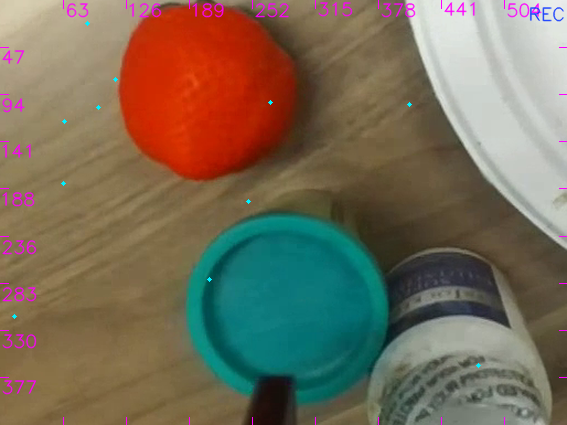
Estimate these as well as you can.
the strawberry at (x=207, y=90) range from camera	0.195 m
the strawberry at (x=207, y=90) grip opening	0.046 m
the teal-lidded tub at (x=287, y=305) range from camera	0.206 m
